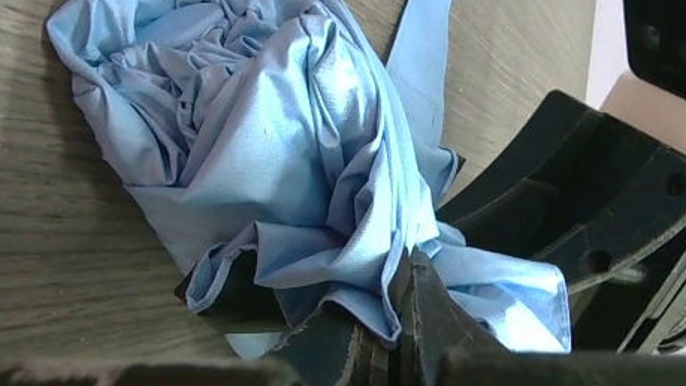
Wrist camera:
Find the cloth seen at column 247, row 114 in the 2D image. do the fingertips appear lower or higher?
lower
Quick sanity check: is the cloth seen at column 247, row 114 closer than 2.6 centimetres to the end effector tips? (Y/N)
N
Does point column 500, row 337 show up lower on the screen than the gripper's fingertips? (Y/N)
Y
